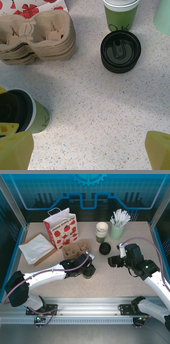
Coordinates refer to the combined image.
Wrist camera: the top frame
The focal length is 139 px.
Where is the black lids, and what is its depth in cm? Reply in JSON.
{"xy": [120, 51], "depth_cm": 32.6}
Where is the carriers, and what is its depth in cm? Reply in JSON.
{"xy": [31, 37], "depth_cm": 31.9}
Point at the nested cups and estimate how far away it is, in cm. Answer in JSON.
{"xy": [121, 14], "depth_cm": 31.0}
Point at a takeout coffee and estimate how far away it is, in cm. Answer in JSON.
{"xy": [38, 118], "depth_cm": 26.1}
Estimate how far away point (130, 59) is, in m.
0.318
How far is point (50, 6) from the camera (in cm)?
42.4
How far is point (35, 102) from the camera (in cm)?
25.5
